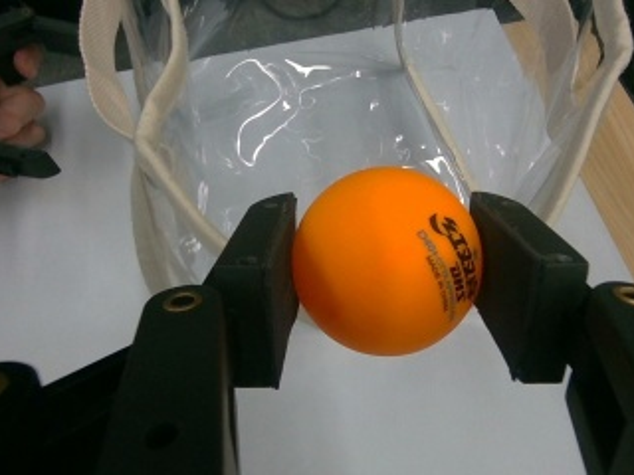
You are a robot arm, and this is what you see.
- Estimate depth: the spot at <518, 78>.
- around 15.5 inches
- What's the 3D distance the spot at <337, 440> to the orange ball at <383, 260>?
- around 9.4 inches
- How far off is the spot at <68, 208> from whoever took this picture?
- around 14.3 inches
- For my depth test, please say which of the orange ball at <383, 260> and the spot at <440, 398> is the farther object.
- the spot at <440, 398>
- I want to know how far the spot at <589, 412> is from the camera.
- around 2.6 inches
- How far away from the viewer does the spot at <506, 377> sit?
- around 11.5 inches
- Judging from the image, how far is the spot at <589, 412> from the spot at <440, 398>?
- around 9.5 inches
